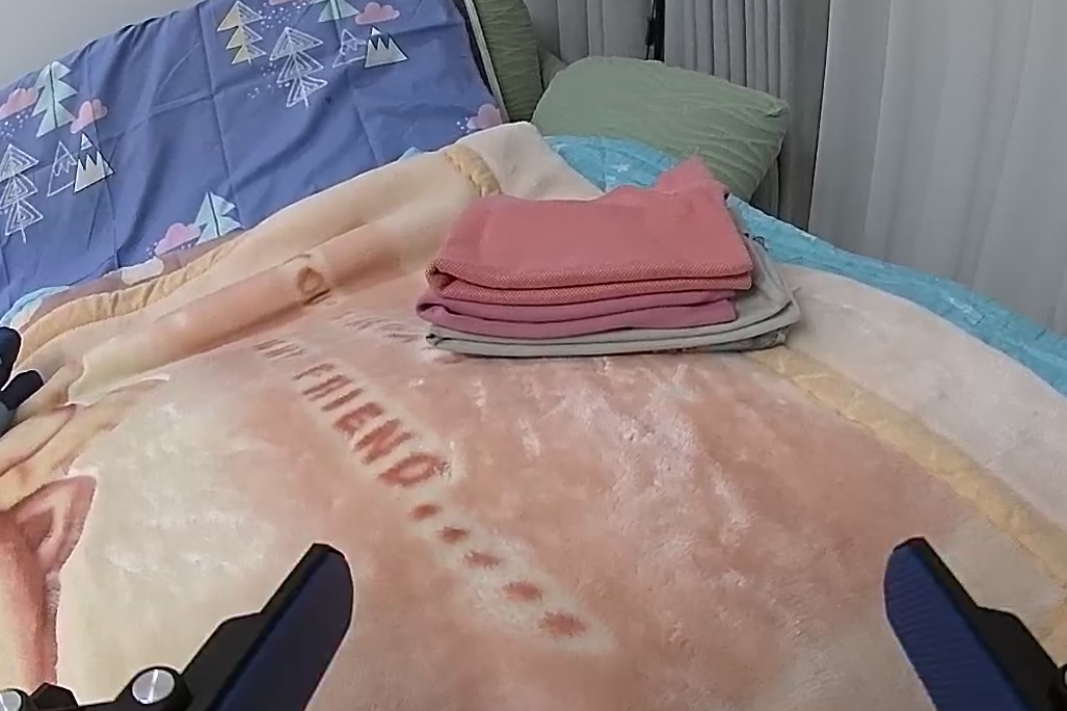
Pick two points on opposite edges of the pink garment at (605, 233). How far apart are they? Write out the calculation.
Real span ≈ 18.3 cm
Opposite edges: (440, 247), (734, 223)
Span in pixels = √((734 − 440)² + (247 − 223)²) = 295 px
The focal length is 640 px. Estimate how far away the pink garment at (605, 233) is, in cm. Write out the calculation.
Depth = focal length × real span ÷ span in pixels = 640 × 18.3 ÷ 295 = 39.7 cm
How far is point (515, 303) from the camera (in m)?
0.35
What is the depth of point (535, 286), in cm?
35.2
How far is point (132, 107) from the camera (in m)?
0.80
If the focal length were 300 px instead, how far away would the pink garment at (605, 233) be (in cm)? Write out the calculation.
Depth = focal length × real span ÷ span in pixels = 300 × 18.3 ÷ 295 = 18.6 cm
